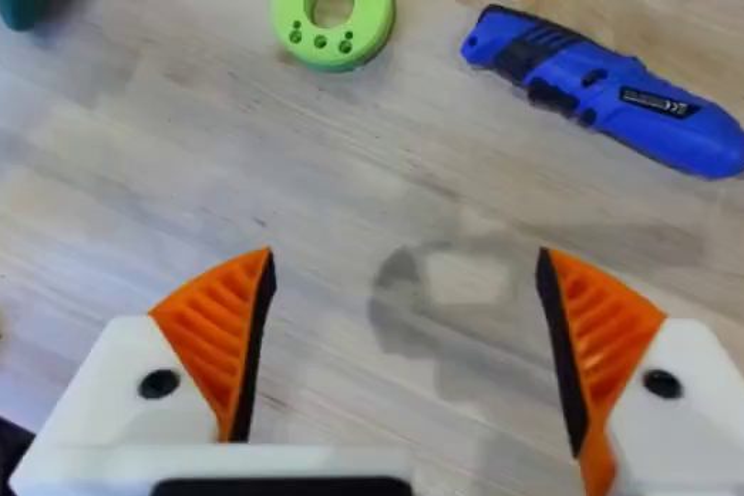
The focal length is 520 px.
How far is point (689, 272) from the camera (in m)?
0.375
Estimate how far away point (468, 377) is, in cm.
39.5
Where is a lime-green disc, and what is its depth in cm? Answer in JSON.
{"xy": [330, 30], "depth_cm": 37.7}
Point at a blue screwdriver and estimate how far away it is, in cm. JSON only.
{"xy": [612, 97], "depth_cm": 33.8}
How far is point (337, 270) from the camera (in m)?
0.403
